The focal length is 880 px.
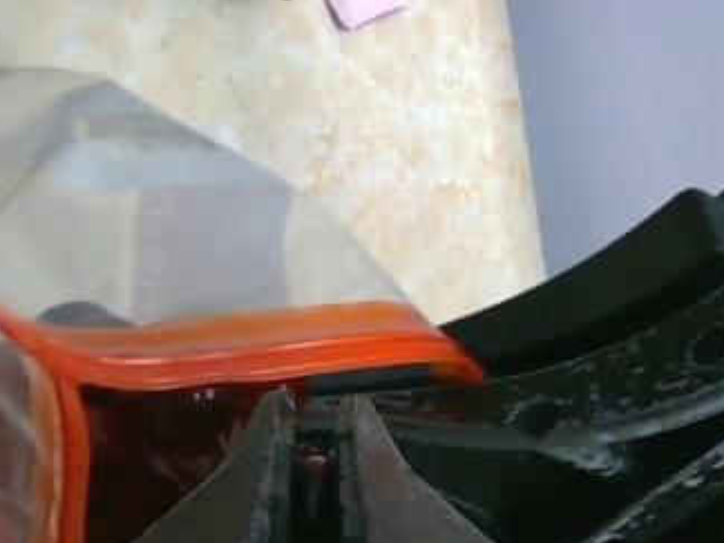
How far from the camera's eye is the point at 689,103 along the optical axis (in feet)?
2.534

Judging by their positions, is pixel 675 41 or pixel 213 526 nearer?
pixel 213 526

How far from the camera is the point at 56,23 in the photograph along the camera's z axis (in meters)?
0.414

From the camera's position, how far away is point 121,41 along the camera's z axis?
445 millimetres

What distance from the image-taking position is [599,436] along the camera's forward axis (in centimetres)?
15.1

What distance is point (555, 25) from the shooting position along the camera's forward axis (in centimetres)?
82.9

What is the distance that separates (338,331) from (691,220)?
0.228 ft

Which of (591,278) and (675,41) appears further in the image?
(675,41)

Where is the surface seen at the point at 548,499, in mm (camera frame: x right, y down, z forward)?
(36, 45, 171)

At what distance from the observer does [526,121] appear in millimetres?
857

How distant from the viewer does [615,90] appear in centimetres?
80.7

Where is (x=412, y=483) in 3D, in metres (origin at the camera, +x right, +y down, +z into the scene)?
(0.006, 0.025, 0.103)

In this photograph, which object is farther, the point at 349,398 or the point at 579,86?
the point at 579,86

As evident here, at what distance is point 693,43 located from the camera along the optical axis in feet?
2.502

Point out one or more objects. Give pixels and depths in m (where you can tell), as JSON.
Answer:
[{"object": "clear bag", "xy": [103, 193]}, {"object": "orange zipper", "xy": [237, 354], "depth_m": 0.148}]

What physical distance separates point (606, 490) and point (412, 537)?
87 mm

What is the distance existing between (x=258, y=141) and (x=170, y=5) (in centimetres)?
9.3

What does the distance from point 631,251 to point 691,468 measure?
45 millimetres
